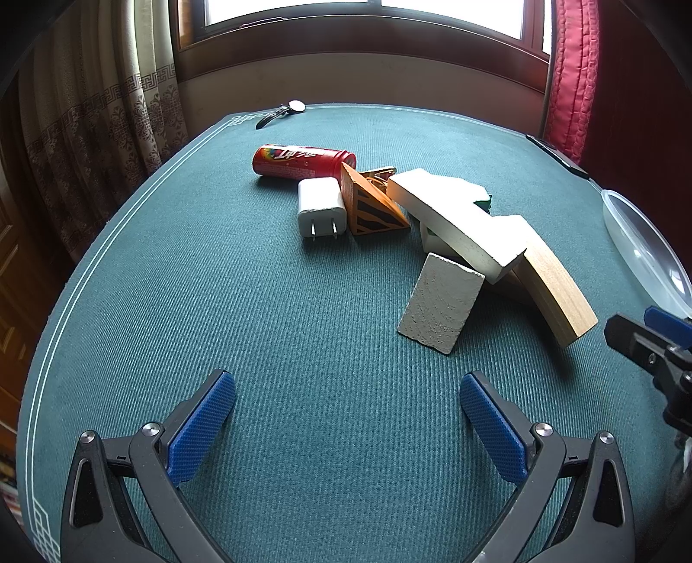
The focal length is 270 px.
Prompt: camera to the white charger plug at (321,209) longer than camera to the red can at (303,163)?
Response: no

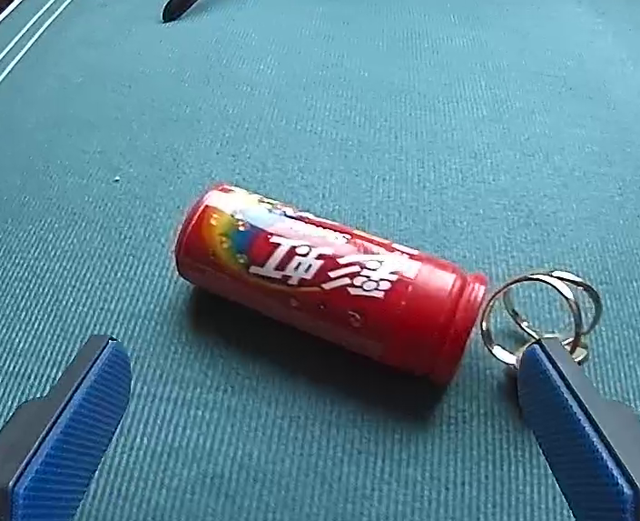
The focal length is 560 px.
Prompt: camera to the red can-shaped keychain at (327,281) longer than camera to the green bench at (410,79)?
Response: no

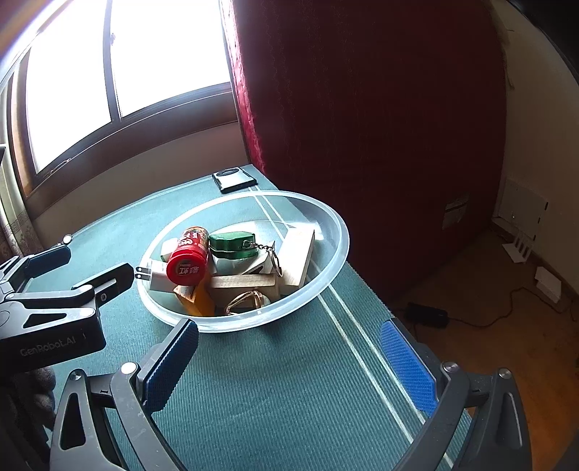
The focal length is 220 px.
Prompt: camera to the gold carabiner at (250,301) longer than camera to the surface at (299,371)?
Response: yes

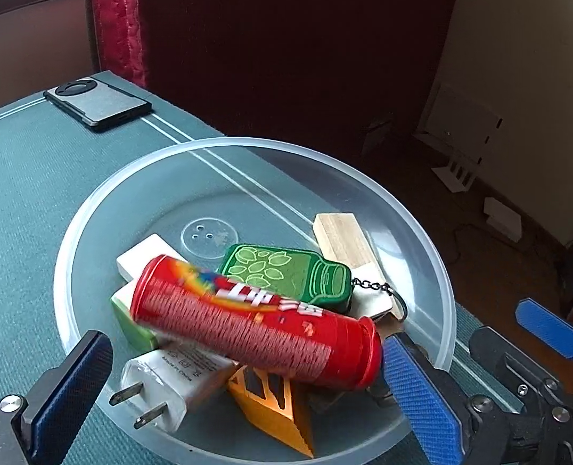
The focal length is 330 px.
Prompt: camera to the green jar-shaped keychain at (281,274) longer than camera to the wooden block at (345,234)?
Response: no

